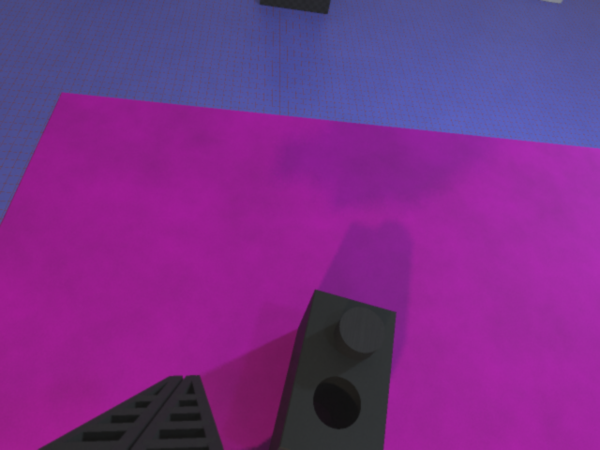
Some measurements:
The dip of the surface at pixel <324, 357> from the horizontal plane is 0 deg.
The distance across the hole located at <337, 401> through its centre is 0.022 m.
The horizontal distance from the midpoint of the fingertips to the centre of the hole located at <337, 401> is 0.060 m.
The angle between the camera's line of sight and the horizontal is 55 deg.
